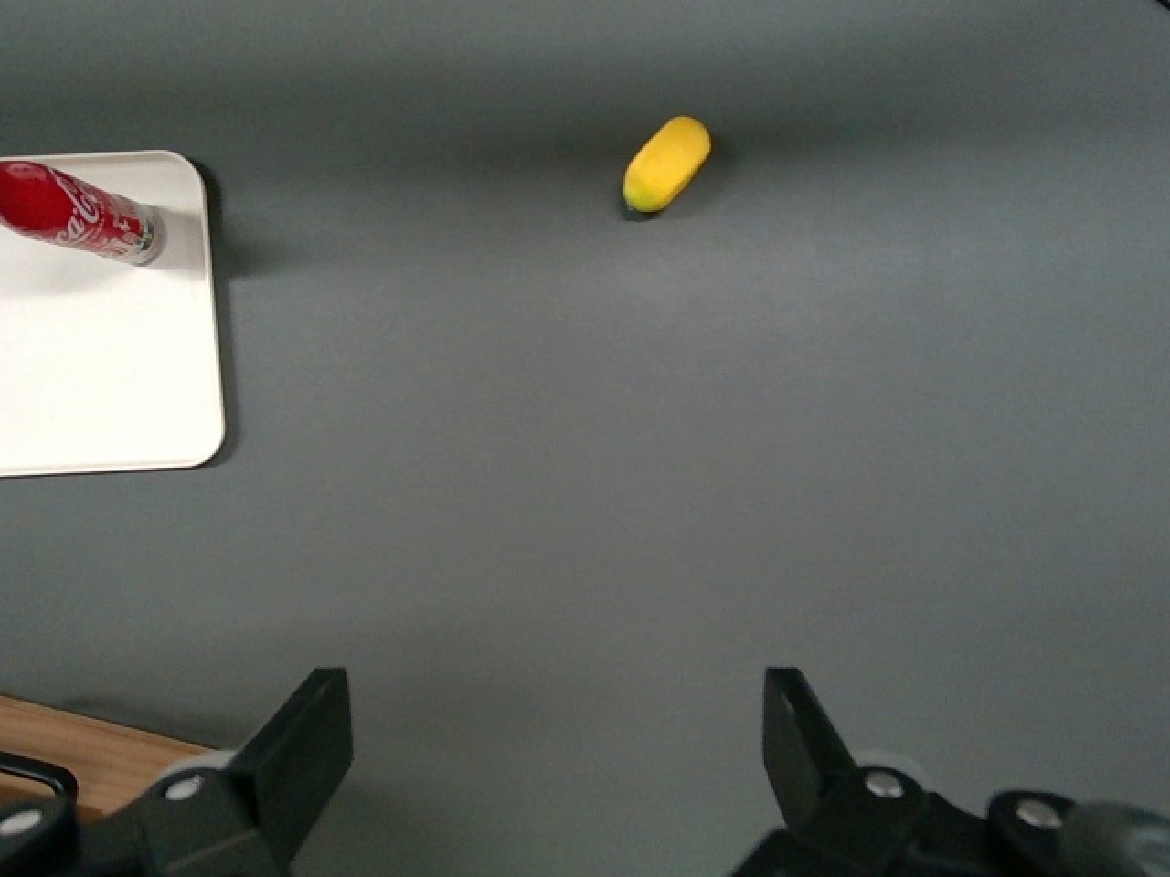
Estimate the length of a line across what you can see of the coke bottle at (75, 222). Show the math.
Actual size ≈ 4.9 cm
Edge pixels: (67, 248), (88, 184)
Size in the image = √((88 - 67)² + (248 - 184)²) = 67 px
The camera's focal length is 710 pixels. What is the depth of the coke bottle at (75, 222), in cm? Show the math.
Depth = focal length × actual size / size in the image = 710 × 4.9 / 67 = 51.9 cm
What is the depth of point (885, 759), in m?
0.64
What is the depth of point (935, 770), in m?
0.64
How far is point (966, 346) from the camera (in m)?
0.61
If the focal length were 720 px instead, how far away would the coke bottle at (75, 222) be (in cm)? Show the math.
Depth = focal length × actual size / size in the image = 720 × 4.9 / 67 = 52.7 cm
